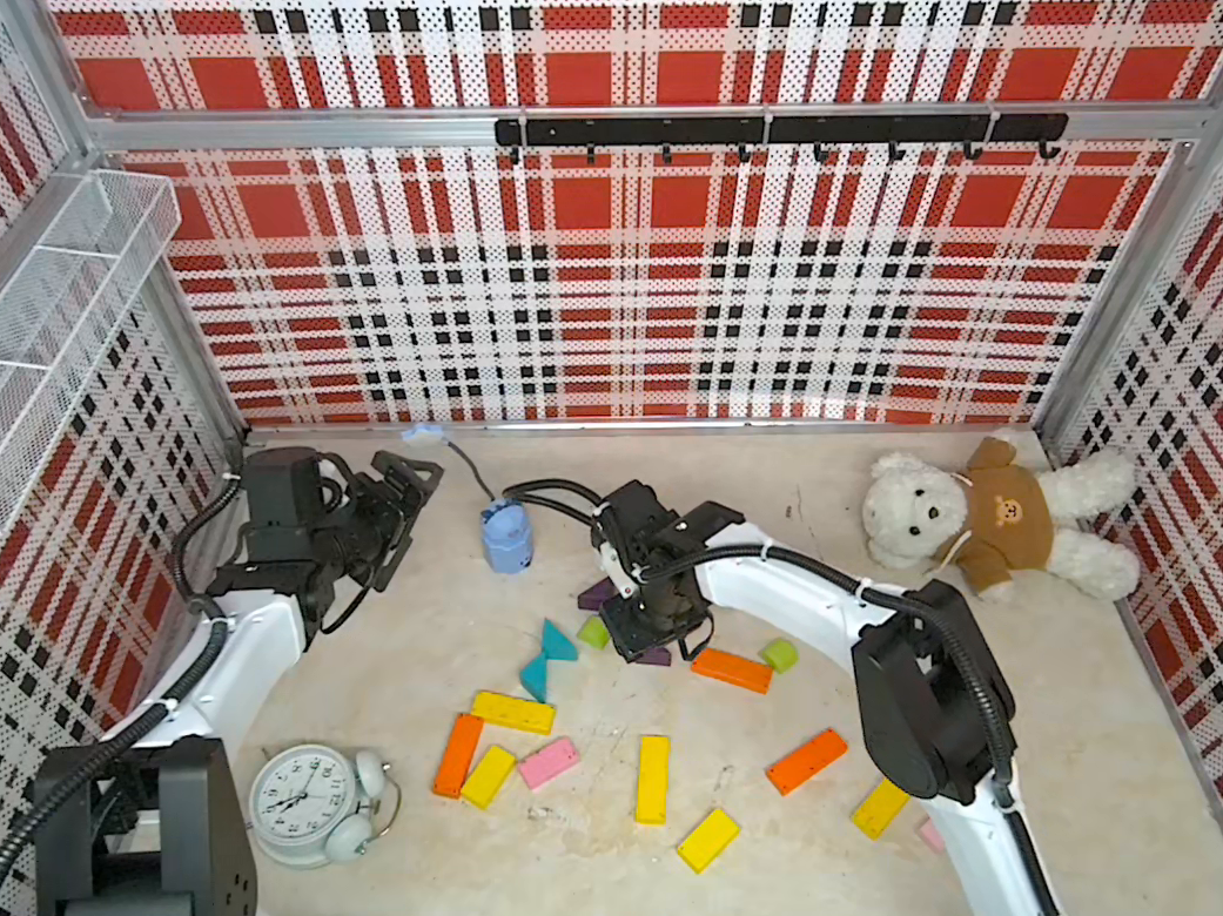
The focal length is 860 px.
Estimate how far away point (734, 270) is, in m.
1.094
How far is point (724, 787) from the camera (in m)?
0.901
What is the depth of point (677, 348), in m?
1.201
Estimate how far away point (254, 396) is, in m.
1.234
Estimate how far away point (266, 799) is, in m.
0.858
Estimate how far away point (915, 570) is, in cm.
107.1
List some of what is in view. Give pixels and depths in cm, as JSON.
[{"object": "orange block", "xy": [794, 768], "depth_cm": 90.8}, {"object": "white teddy bear brown hoodie", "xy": [920, 516], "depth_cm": 103.0}, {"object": "yellow upright block", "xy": [654, 806], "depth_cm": 88.1}, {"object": "white twin-bell alarm clock", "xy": [318, 808], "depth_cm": 84.7}, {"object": "yellow block", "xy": [495, 767], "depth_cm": 90.9}, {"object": "orange block", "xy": [464, 738], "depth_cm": 93.5}]
